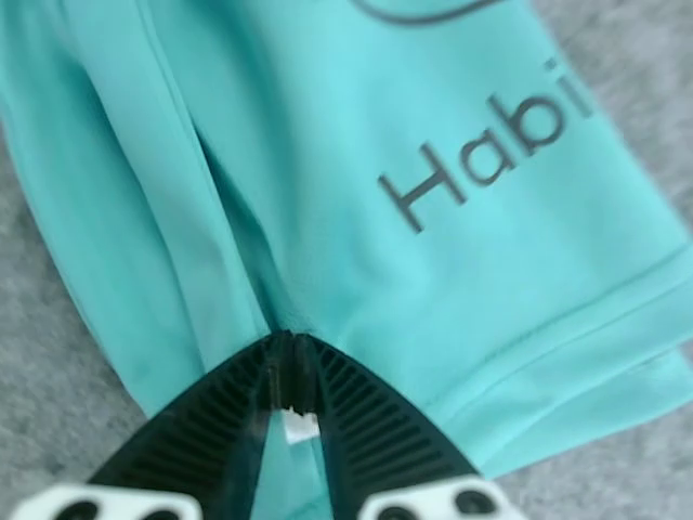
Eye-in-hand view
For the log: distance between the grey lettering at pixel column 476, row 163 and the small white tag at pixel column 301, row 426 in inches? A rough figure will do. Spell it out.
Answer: Three inches
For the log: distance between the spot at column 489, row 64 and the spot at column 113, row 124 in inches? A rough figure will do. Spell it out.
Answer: Four inches
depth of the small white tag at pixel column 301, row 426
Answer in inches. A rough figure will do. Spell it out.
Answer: Five inches
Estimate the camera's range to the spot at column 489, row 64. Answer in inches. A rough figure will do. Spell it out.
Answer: Five inches
